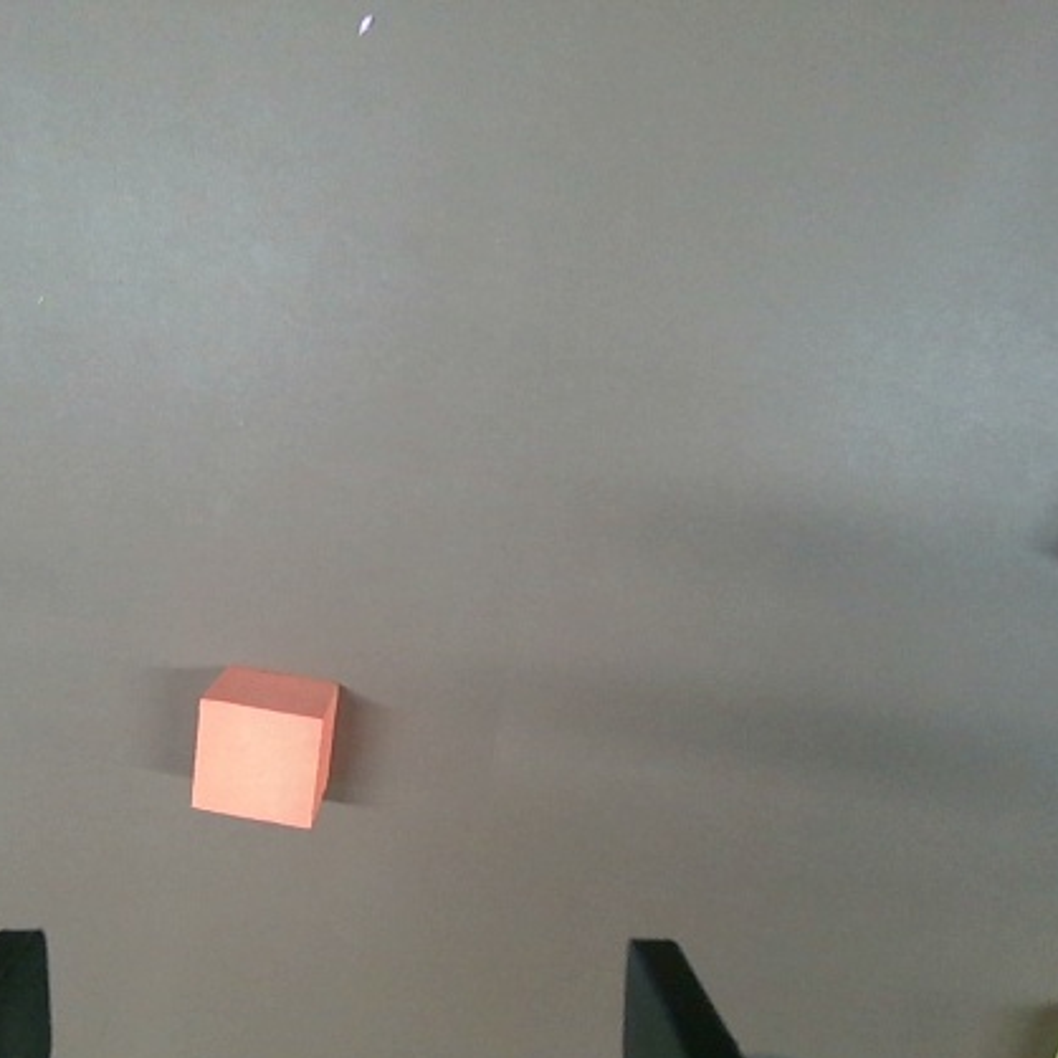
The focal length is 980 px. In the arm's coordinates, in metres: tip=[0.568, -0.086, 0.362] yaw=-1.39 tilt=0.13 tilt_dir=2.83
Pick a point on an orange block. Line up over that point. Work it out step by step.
Orange block: pixel (269, 747)
Spot straight below the gripper: (423, 594)
Offset right in the picture ≈ -0.075 m
Offset up in the picture ≈ -0.067 m
Picture right, in the arm's axes = (cos(yaw), sin(yaw)) = (cos(-1.39), sin(-1.39)) = (0.180, -0.984)
Picture up, in the arm's axes = (-sin(yaw), cos(yaw)) = (0.984, 0.180)
Move = offset right * picture right + offset up * picture up = -0.075 * (0.180, -0.984) + (-0.067) * (0.984, 0.180) = (-0.079, 0.062) m
Target = tip + move = (0.568, -0.086) + (-0.079, 0.062) = (0.489, -0.024) m
Length of the move = sqrt((-0.079)^2 + 0.062^2) = 0.100 m
Lined up to begin with (within 0.02 m)? 0.100 >= 0.02, so no
